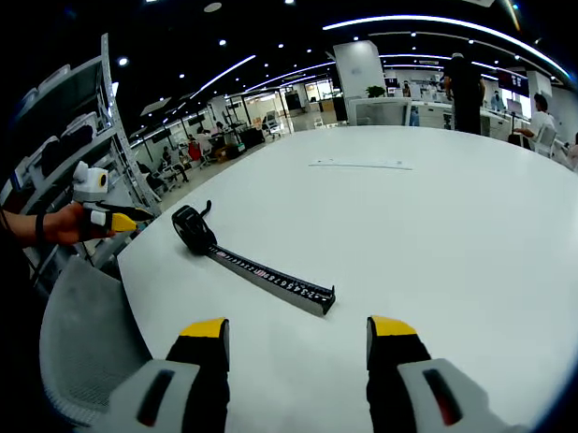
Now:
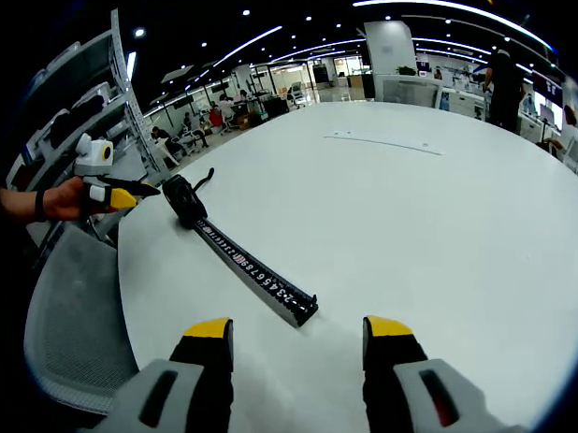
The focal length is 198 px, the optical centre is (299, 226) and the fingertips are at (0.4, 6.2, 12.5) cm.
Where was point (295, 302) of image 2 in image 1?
[317, 296]
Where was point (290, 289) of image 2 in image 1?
[311, 287]
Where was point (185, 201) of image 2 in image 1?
[198, 230]
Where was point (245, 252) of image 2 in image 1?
[264, 267]
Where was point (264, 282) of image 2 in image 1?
[288, 287]
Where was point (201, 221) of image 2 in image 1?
[212, 247]
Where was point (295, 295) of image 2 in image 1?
[316, 291]
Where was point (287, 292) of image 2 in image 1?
[309, 290]
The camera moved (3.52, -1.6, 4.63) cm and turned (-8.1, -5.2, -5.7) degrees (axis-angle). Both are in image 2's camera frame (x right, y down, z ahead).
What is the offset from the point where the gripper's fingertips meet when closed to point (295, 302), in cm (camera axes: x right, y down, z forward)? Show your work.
Same point in image 1: (317, 296)
Lens distortion: small
Without the rotation = (317, 296) rotated by (8.1, 5.2, 5.7) degrees = (329, 269)
Shift in x = 329 - 295 = 34 px
Pixels from centre = 329 - 299 = 30 px
Depth = (focal length × move right - pixels from centre × move ahead) / shift = (198 × 3.52 - 30 × 4.63) / 34 = (696.96 - 138.9) / 34 = 558.06 / 34 = 16.4 cm
Right of the camera ≈ -0.4 cm
Down from the camera ≈ 6.6 cm
From the fingertips = (right, down, depth) - fingertips = (-0.4, 6.6, 16.4) - (0.4, 6.2, 12.5) = (-0.8, 0.4, 3.9) cm
Is that point where the fingertips would close? no
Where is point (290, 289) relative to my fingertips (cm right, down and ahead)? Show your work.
Same point in image 1: (311, 287)
Lens distortion: small
Without the rotation = (311, 287) rotated by (8.1, 5.2, 5.7) degrees = (324, 260)
Shift in x = 324 - 290 = 34 px
Pixels from centre = 324 - 299 = 25 px
Depth = (focal length × move right - pixels from centre × move ahead) / shift = (198 × 3.52 - 25 × 4.63) / 34 = (696.96 - 115.75) / 34 = 581.21 / 34 = 17.1 cm
Right of the camera ≈ -0.8 cm
Down from the camera ≈ 5.6 cm
From the fingertips = (right, down, depth) - fingertips = (-0.8, 5.6, 17.1) - (0.4, 6.2, 12.5) = (-1.2, -0.6, 4.6) cm
Is that point where the fingertips would close? no
